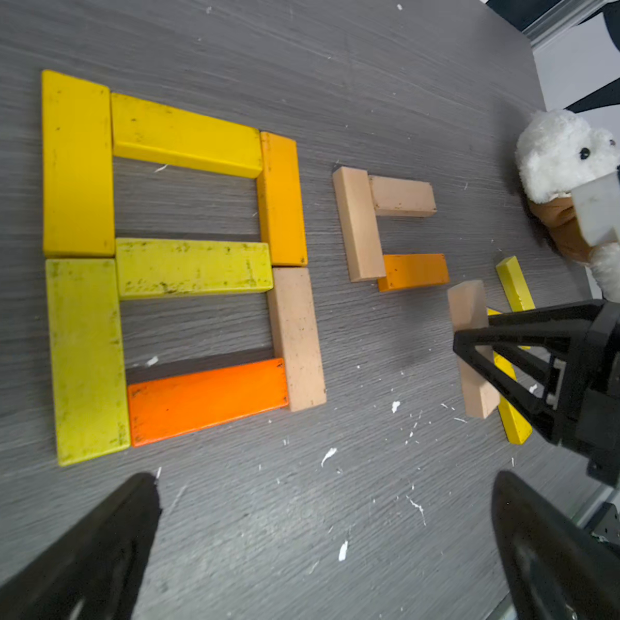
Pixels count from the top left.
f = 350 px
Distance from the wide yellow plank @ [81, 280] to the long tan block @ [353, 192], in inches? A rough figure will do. about 8 inches
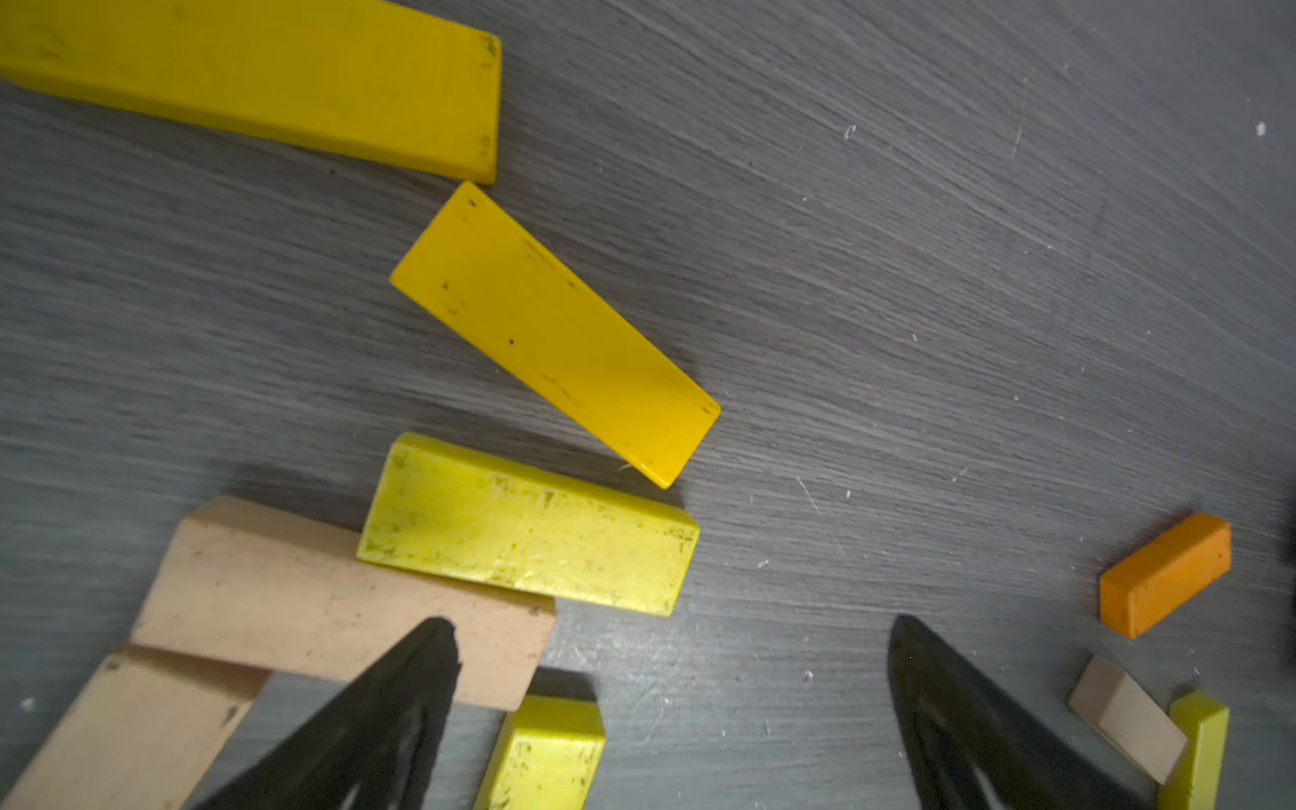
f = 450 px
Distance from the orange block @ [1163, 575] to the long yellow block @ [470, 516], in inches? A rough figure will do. about 13 inches
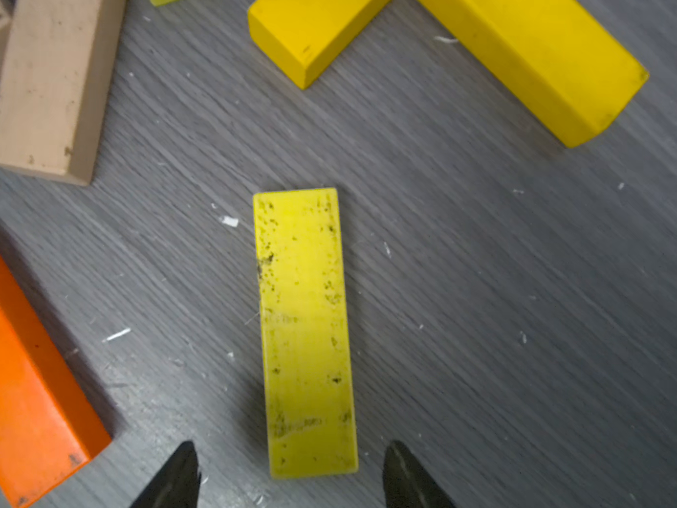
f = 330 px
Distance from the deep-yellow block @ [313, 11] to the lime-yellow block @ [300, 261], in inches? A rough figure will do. about 3 inches
